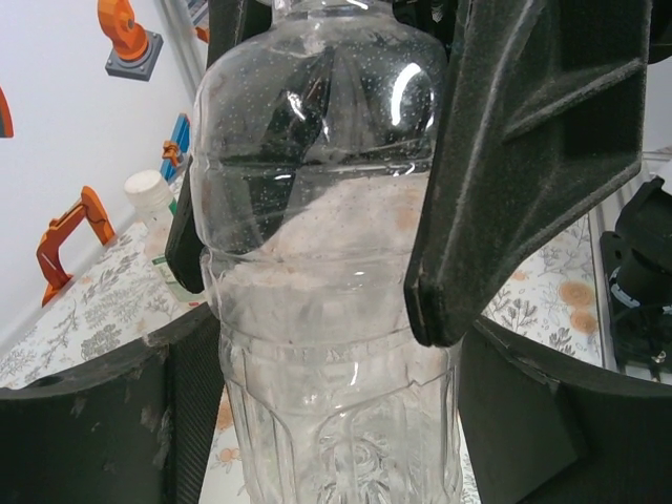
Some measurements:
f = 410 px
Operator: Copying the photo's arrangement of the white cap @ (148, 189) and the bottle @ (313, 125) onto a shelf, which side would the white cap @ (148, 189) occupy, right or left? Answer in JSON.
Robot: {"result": "left"}
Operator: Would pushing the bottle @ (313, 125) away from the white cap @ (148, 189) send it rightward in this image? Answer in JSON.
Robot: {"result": "yes"}
